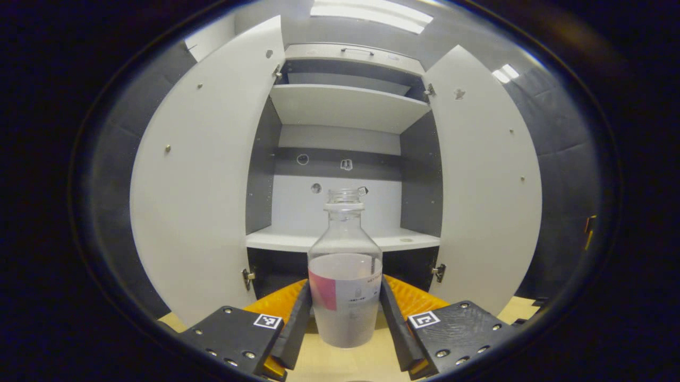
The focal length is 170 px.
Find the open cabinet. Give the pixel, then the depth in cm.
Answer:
(345, 158), 64.3 cm

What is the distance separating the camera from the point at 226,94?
180 mm

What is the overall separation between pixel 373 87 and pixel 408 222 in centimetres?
59.9

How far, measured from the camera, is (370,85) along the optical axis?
1.710ft

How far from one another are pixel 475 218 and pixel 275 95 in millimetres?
626

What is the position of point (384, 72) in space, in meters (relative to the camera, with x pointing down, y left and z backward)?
(-0.473, -0.153, -0.431)

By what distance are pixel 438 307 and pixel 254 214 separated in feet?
1.463

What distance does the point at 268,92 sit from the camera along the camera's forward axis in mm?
338

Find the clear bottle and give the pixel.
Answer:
[345,275]

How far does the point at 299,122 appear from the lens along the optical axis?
1.960 ft

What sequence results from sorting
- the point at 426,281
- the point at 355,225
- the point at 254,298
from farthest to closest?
the point at 426,281 > the point at 254,298 > the point at 355,225

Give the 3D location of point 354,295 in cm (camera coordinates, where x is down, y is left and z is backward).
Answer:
(8.8, -1.1, -10.7)

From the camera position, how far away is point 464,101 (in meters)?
0.266

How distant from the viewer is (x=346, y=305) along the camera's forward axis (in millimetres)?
107

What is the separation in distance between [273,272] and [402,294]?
54.8 cm

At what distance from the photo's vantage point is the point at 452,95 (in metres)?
0.297

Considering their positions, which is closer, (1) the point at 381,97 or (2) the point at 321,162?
(1) the point at 381,97

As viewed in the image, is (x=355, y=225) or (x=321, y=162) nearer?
(x=355, y=225)

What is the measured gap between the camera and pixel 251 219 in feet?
1.278
